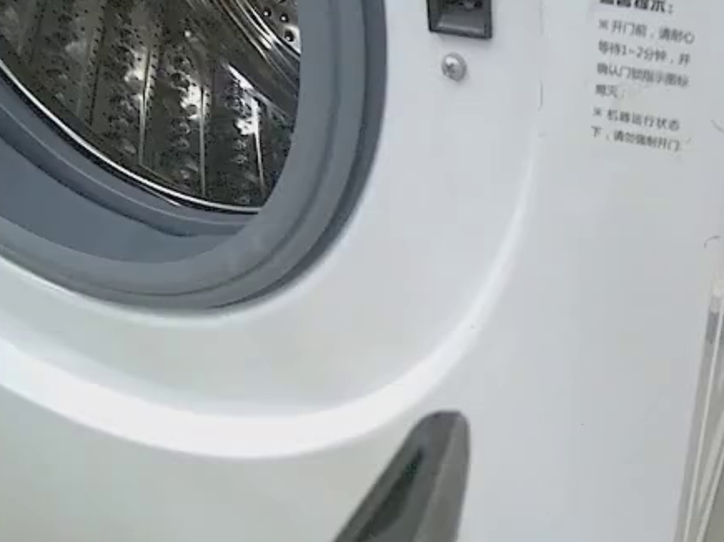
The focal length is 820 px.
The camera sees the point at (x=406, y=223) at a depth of 352 millimetres.
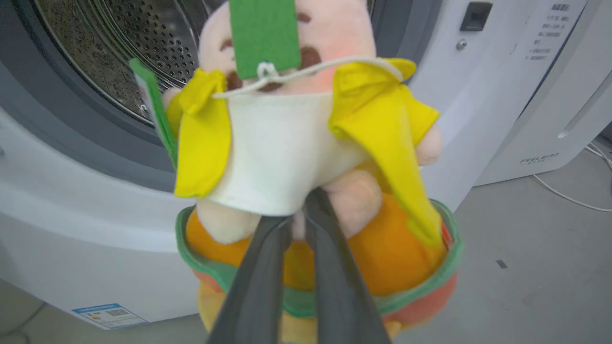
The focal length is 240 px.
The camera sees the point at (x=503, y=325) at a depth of 424 millimetres.
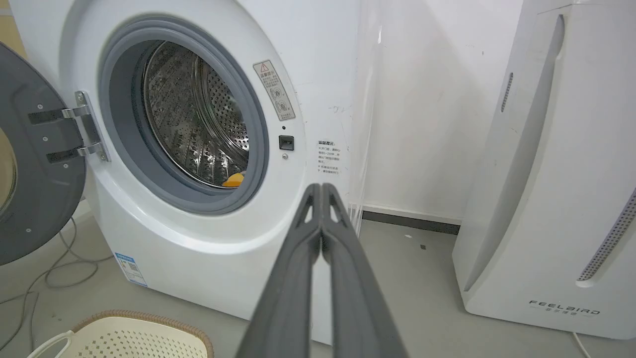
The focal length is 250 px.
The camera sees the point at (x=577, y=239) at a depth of 434 millimetres.
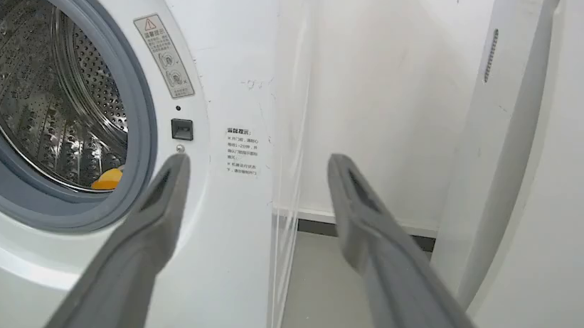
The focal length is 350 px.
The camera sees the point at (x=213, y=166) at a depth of 338 millimetres.
